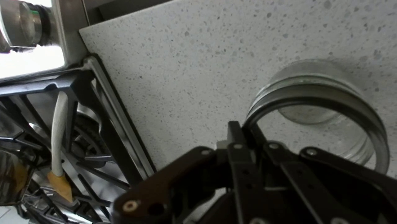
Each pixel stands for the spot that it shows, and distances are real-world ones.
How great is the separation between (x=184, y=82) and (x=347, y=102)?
16.4cm

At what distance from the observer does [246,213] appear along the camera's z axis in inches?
2.84

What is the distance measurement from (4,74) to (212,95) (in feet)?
1.076

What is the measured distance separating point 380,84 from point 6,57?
45.9 centimetres

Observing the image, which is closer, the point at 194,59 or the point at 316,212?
the point at 316,212

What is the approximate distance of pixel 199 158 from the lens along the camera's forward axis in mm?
114

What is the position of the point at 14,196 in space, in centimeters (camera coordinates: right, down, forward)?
(-35.3, 15.8, 43.3)

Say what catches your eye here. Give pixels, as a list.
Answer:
- dark metal ring (310, 90)

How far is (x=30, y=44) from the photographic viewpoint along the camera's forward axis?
27.8cm

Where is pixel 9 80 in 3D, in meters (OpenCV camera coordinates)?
(-0.302, -0.050, 0.361)

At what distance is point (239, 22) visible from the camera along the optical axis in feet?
0.648

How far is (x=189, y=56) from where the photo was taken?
0.236 metres

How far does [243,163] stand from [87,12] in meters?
0.294

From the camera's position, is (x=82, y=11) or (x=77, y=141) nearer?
(x=82, y=11)

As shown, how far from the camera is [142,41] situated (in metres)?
0.249

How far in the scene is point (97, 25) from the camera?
0.262m

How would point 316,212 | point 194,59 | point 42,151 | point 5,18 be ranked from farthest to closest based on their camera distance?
point 42,151 > point 5,18 > point 194,59 > point 316,212

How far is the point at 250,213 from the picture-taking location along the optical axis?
72 millimetres
